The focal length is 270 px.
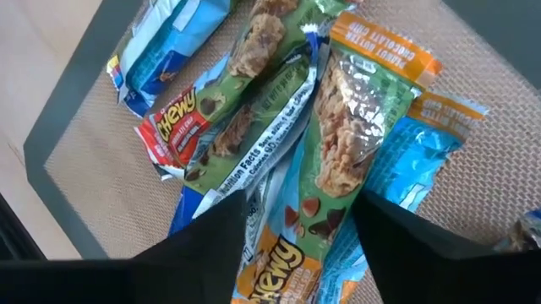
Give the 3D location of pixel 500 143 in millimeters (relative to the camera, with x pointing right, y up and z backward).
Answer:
(90, 4, -108)

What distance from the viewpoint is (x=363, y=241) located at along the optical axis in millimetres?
96

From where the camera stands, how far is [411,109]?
0.337 ft

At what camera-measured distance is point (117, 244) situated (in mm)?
192

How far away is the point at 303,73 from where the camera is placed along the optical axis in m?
0.10

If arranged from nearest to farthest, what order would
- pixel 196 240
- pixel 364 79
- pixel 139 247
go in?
pixel 196 240
pixel 364 79
pixel 139 247

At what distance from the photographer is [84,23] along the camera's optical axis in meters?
0.17

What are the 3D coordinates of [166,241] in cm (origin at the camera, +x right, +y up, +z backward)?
(-2.6, -2.1, -6.6)

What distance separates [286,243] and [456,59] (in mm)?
99

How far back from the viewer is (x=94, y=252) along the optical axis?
0.20 metres

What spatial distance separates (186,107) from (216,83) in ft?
0.07

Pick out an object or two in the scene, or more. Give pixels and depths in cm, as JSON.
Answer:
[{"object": "orange-and-green bar", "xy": [291, 241], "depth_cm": 10.5}]

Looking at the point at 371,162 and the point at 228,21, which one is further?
the point at 228,21

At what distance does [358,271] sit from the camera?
118 millimetres

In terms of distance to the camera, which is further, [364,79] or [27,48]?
[27,48]

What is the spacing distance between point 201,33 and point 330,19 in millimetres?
64

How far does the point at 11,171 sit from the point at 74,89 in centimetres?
10.8

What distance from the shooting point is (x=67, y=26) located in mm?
180
